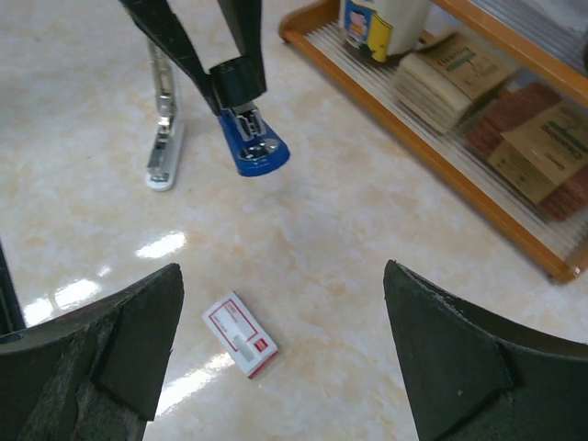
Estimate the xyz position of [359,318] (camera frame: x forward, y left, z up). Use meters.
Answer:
(0.363, -0.066, -0.096)

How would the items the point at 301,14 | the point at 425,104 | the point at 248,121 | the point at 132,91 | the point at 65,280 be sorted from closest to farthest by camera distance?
the point at 248,121 → the point at 65,280 → the point at 425,104 → the point at 132,91 → the point at 301,14

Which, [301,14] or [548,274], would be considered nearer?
[548,274]

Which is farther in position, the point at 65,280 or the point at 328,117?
the point at 328,117

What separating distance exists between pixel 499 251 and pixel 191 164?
0.374 m

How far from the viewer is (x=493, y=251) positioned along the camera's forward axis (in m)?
0.408

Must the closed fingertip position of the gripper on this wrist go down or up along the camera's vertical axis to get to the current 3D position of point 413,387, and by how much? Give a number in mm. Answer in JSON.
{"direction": "down", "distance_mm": 33}

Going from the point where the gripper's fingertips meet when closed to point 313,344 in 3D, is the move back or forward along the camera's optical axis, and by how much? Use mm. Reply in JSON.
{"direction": "forward", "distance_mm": 199}

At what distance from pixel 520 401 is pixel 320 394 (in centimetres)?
29.3

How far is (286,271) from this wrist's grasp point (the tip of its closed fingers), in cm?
23.3

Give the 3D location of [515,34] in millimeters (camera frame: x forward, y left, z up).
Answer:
(335, -209, 178)

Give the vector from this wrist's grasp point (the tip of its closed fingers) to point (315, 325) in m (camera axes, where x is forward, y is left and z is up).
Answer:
(0.208, -0.025, -0.081)

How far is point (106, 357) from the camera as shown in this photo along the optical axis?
0.277ft

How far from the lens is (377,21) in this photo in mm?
461

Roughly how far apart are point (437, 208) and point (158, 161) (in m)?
0.328

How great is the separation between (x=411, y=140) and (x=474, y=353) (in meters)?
0.402

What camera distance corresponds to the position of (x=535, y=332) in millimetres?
84

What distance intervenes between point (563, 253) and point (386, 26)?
350 millimetres

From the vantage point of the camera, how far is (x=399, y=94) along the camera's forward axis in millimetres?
479

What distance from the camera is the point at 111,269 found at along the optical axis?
369mm

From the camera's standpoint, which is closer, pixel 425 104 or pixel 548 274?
pixel 548 274

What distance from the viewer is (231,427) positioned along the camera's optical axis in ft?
1.022

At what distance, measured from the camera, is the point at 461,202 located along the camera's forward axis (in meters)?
0.435

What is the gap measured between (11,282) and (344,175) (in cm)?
37.4

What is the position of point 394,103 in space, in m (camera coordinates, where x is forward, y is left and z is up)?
(0.488, -0.137, 0.163)

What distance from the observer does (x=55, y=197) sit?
0.403 m

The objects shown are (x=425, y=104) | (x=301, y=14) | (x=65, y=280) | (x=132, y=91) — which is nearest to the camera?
(x=65, y=280)
